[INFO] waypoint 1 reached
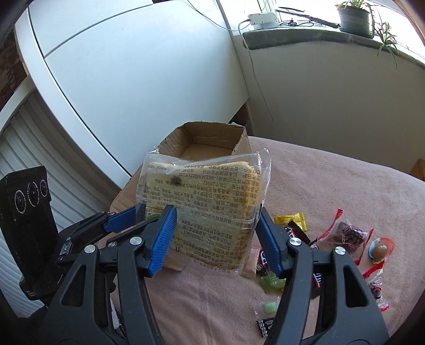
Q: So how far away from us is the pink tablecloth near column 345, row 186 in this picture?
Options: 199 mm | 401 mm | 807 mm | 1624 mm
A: 199 mm
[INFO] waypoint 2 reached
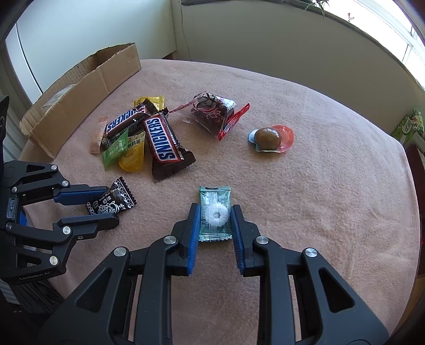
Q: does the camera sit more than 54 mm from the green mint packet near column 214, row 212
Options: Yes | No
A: Yes
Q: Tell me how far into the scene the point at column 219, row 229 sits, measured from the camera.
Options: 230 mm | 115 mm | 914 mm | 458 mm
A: 115 mm
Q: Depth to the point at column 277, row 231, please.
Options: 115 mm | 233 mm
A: 115 mm
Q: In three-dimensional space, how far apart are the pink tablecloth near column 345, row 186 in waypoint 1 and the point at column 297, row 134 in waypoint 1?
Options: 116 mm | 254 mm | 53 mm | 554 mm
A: 554 mm
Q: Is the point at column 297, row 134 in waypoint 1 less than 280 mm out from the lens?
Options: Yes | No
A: No
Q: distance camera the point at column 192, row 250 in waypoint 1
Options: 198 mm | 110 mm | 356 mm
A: 110 mm
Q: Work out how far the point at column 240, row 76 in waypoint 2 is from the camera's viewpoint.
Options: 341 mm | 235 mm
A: 235 mm
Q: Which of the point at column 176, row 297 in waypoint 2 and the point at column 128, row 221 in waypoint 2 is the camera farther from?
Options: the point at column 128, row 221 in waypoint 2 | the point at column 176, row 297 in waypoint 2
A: the point at column 128, row 221 in waypoint 2
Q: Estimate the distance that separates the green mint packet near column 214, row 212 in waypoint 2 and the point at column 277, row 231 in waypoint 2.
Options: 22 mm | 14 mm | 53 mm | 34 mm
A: 53 mm
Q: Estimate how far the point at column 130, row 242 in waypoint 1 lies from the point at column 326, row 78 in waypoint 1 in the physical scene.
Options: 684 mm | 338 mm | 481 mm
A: 684 mm
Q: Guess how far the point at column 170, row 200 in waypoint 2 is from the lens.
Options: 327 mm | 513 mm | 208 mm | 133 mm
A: 133 mm
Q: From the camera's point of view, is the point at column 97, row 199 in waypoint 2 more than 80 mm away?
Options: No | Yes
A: Yes
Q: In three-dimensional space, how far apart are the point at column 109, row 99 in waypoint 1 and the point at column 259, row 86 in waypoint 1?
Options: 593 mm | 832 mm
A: 593 mm
